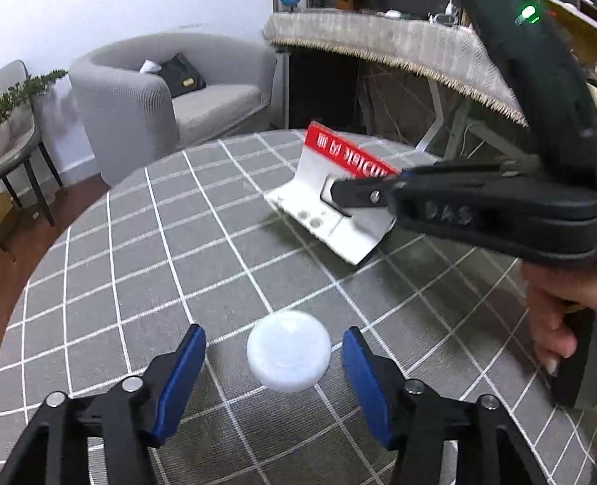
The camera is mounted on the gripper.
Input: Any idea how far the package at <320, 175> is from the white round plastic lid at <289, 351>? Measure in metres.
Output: 0.113 m
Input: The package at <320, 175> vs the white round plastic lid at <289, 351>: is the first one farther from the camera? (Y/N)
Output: Y
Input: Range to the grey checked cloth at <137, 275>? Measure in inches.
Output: 6.0 in
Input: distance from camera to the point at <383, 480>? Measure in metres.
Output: 0.084 m
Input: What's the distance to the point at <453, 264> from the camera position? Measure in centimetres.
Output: 17.4 cm
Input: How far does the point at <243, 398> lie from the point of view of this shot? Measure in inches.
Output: 4.3 in
